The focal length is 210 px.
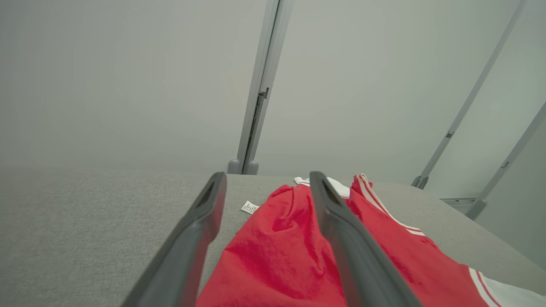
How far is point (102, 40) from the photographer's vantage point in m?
0.486

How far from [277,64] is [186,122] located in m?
0.334

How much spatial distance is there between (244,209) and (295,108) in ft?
1.663

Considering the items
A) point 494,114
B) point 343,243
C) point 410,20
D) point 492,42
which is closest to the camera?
point 343,243

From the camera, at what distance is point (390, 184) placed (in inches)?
23.55

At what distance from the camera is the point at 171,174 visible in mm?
376

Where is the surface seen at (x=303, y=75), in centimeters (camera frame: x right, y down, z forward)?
(9.9, -29.0, 68.5)

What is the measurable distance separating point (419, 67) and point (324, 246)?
35.05 inches

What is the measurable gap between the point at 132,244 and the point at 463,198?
1866 millimetres

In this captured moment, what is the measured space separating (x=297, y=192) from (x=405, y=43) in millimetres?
772

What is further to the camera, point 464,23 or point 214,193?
point 464,23

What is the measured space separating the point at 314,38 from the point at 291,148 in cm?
37.5

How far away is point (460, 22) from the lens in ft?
2.504

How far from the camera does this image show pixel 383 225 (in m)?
0.313

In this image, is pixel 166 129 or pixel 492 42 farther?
pixel 492 42

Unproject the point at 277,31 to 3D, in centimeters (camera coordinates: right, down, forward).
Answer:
(1.2, -38.4, 59.8)

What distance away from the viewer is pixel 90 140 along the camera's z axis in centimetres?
58.0

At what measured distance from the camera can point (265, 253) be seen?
8.81 inches

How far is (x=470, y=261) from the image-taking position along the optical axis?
0.342 m

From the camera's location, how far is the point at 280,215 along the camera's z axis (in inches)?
10.87

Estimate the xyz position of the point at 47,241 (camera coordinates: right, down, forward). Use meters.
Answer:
(-0.229, 0.078, 0.198)

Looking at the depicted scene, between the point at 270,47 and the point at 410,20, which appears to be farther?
the point at 410,20

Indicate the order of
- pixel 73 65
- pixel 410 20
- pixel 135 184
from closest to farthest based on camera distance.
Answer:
1. pixel 135 184
2. pixel 73 65
3. pixel 410 20
